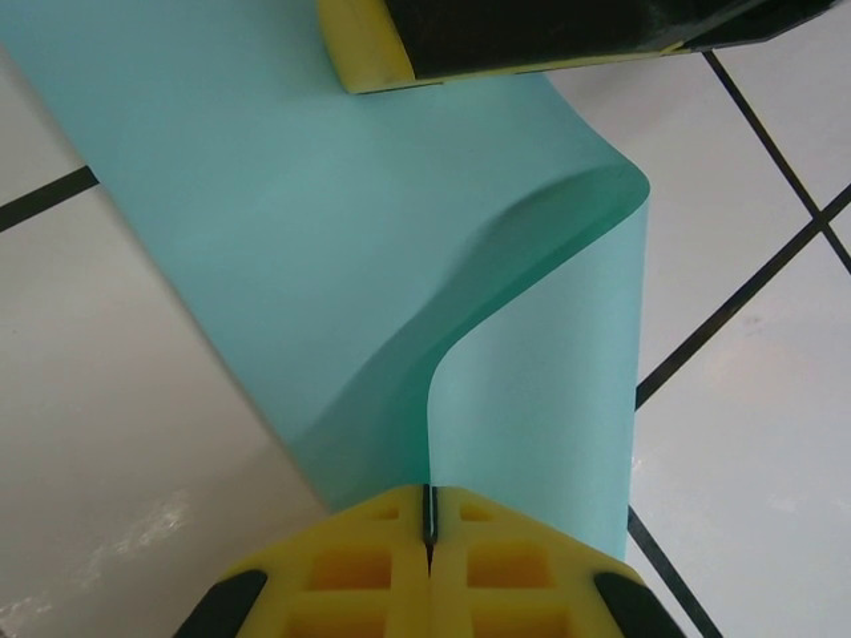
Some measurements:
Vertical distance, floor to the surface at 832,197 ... 0.0 inches.
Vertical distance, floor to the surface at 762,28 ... 1.9 inches.
